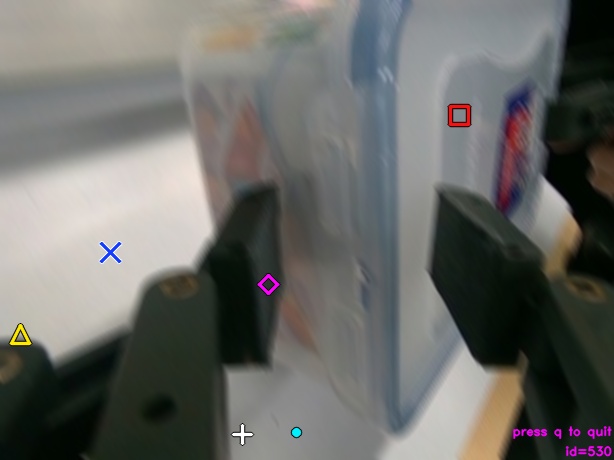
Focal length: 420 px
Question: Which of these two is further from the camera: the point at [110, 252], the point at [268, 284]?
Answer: point at [110, 252]

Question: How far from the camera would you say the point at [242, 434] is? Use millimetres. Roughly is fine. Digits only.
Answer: 160

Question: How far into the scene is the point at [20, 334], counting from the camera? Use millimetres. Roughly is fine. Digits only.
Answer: 147

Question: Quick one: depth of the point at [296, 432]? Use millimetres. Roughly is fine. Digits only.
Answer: 170

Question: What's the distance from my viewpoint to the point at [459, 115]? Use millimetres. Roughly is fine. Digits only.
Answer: 154

